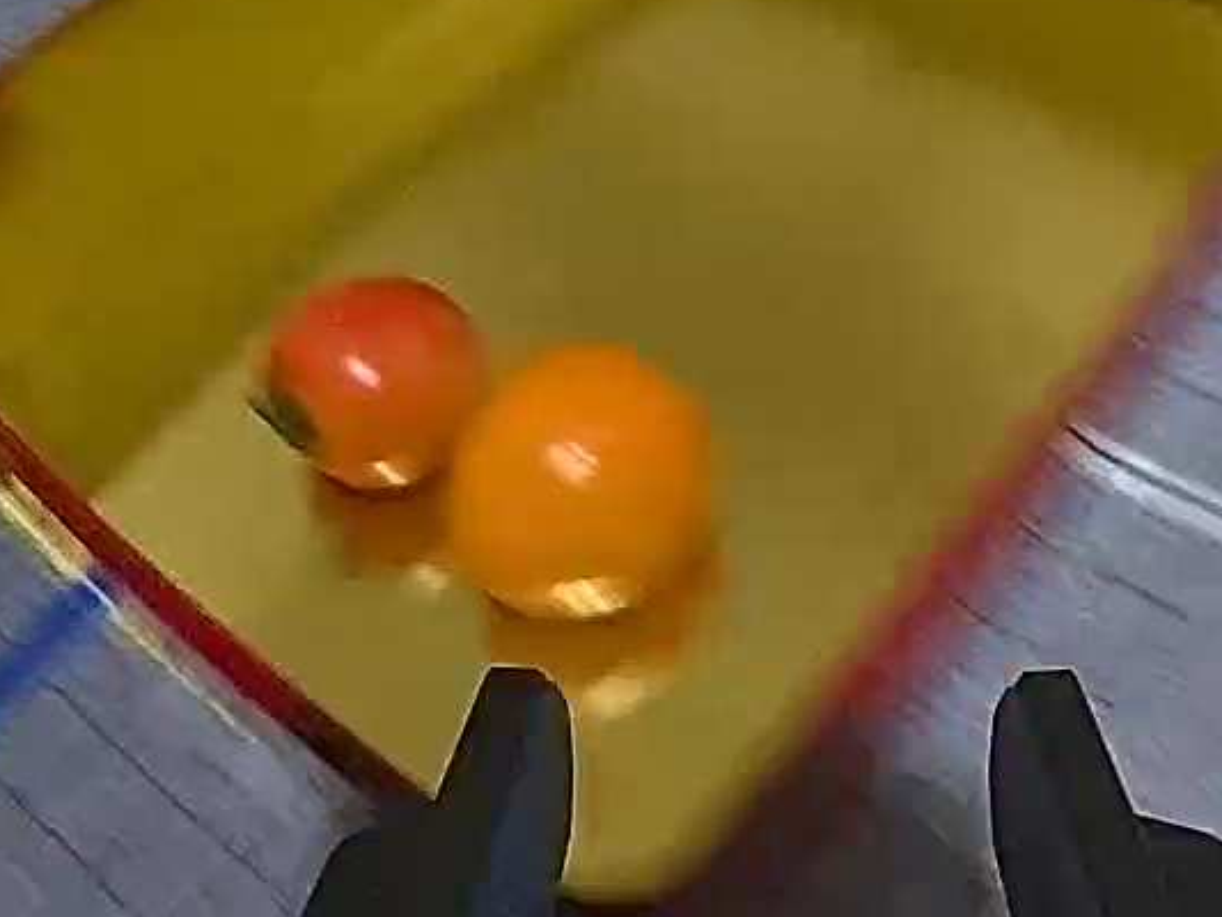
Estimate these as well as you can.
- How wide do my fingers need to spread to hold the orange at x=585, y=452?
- 3.5 centimeters
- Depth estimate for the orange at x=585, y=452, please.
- 18.5 centimeters
